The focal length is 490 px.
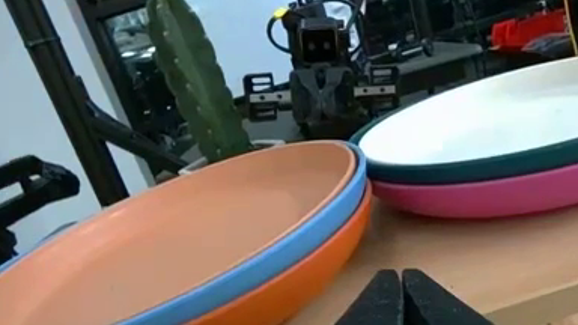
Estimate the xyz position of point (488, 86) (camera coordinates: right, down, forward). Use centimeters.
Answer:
(14.6, -5.6, 34.8)

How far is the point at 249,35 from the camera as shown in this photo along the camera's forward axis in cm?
325.3

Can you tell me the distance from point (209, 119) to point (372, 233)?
414mm

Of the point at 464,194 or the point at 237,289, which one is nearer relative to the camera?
the point at 237,289

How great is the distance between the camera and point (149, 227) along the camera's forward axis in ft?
1.053

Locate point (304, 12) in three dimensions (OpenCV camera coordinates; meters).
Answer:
(0.021, -0.173, 0.589)

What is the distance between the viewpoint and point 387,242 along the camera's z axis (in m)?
0.236

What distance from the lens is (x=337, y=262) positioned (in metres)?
0.181

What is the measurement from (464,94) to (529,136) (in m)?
0.077

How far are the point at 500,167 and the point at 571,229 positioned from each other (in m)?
0.040

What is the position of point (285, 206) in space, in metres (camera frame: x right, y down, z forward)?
(-0.001, 0.025, 0.280)

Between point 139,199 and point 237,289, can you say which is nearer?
point 237,289

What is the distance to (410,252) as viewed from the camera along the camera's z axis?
0.218 m

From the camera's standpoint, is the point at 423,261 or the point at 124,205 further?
the point at 124,205

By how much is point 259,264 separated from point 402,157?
16.5 centimetres

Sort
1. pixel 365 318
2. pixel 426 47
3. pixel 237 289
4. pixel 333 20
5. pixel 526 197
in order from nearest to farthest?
1. pixel 365 318
2. pixel 237 289
3. pixel 526 197
4. pixel 333 20
5. pixel 426 47

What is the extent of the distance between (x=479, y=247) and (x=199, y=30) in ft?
1.672

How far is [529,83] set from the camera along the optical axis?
13.23 inches

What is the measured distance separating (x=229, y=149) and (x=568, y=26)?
7.608 feet

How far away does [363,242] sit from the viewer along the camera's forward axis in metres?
0.245

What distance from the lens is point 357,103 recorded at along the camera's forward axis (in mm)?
578

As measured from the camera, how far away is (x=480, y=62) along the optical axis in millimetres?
1072

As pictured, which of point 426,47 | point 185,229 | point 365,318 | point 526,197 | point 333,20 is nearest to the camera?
point 365,318
